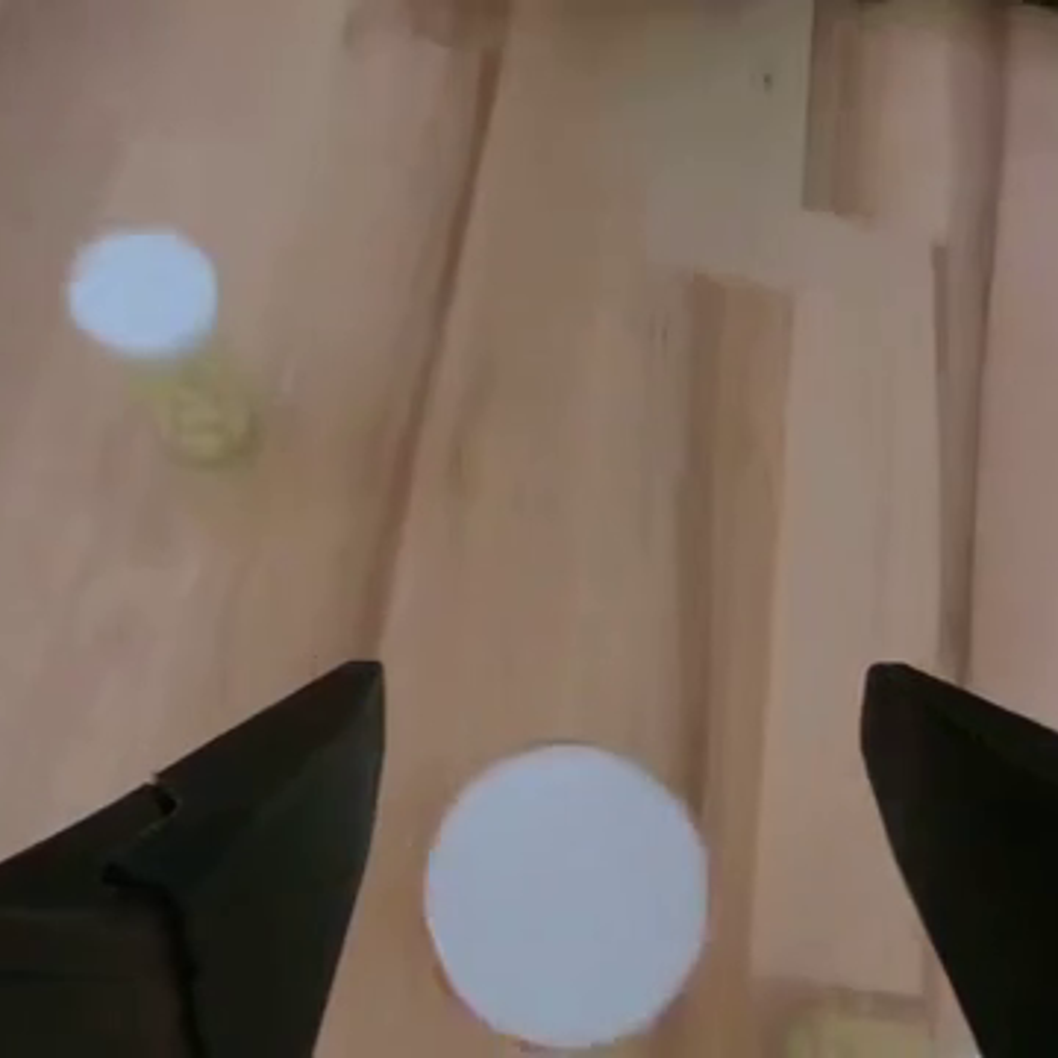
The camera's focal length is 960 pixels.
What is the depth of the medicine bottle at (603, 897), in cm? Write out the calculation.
Real size ~ 4.4 cm
Opposite edges: (424, 897), (706, 897)
Size in the image = 706 - 424 = 282 px
Distance from the camera = focal length * real size / size in the image = 960 * 4.4 / 282 = 15.0 cm
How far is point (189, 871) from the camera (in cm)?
6.1
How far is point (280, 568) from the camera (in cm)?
22.5
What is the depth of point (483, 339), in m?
0.25
